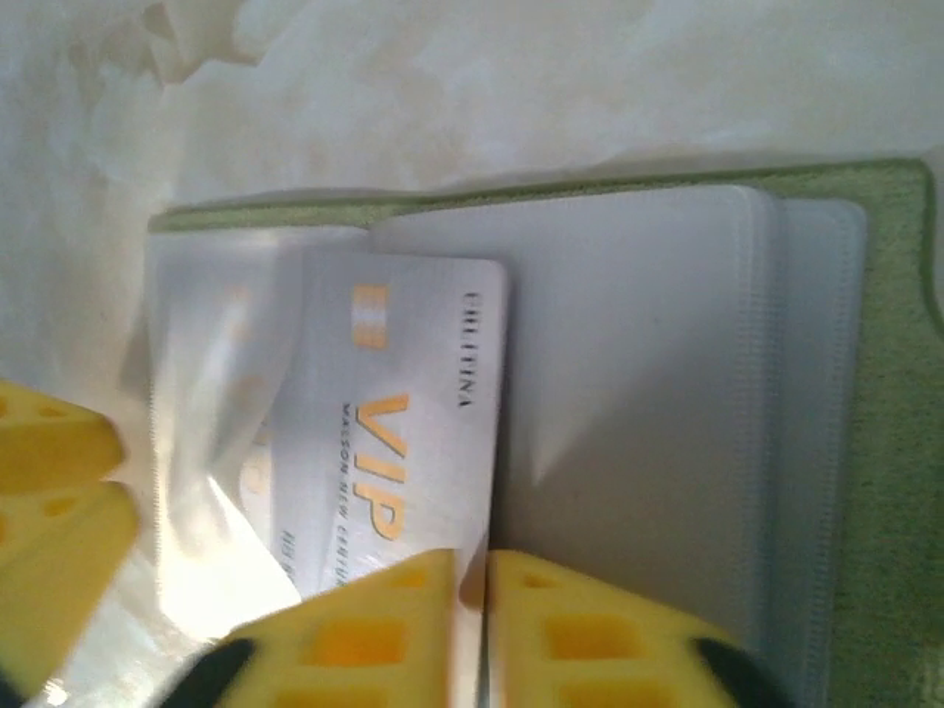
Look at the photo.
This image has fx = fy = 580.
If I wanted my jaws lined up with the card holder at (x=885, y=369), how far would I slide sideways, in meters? About 0.053m to the right, I think.
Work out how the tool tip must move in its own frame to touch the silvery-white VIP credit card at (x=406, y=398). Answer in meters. It's 0.012m to the left, 0.024m up and 0.017m forward.
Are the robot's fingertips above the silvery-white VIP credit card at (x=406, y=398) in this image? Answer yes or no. No.
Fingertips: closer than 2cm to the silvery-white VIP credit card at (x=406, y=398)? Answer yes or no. no
